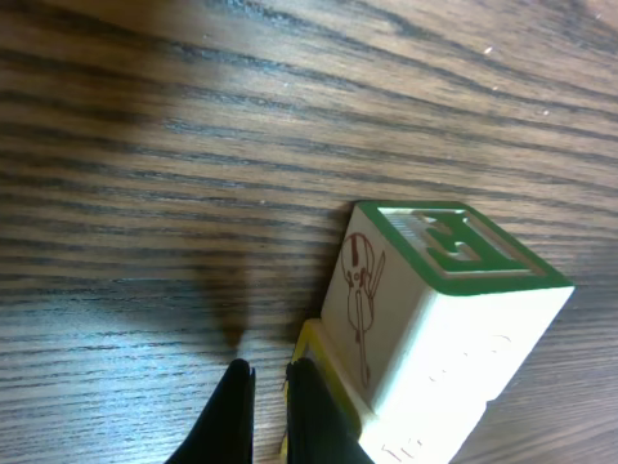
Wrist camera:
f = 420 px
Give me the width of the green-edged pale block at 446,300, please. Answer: around 39 mm
